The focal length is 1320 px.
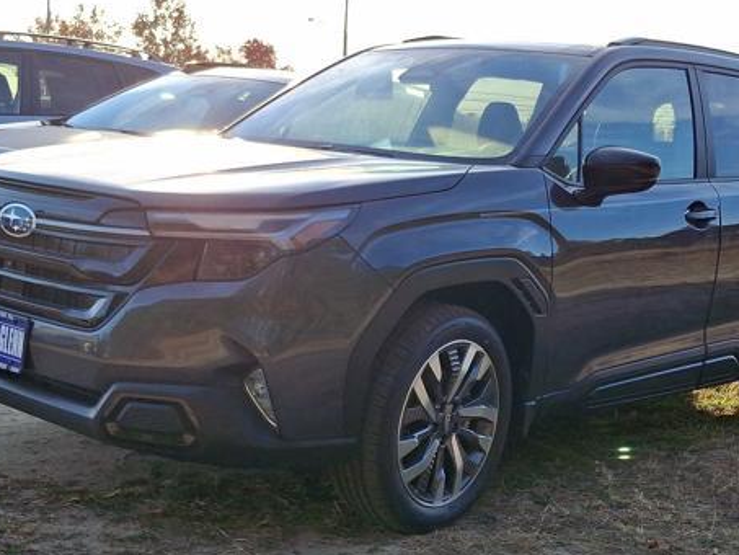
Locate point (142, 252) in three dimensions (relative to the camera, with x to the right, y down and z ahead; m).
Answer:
(-0.69, -0.08, 4.05)

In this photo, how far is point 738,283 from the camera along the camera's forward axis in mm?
5820

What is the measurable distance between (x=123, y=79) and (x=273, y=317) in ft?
24.1

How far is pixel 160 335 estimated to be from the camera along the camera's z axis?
4003 millimetres

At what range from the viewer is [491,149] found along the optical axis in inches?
194

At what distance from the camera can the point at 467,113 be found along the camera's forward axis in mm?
5131

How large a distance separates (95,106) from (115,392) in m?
5.37

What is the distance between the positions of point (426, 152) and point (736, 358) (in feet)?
6.36

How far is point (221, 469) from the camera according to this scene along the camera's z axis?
5.13 meters

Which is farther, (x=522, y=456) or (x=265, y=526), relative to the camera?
(x=522, y=456)

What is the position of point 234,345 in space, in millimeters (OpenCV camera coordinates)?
(-407, 204, 3988)

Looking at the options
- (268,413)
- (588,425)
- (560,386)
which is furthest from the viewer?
(588,425)

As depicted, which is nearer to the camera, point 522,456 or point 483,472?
point 483,472

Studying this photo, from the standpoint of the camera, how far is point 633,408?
6798 mm

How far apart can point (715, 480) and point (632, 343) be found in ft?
2.45

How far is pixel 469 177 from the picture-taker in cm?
459

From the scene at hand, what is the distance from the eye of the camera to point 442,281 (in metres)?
4.39

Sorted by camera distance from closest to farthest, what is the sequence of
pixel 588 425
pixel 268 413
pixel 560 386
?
pixel 268 413 < pixel 560 386 < pixel 588 425

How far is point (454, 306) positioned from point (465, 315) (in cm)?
5

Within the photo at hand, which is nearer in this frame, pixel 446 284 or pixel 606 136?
pixel 446 284

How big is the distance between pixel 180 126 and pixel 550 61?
12.2 feet

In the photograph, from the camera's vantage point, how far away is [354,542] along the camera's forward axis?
4.45 metres

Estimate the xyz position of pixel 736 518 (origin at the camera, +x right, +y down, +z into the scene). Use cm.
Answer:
(140, 92, 501)
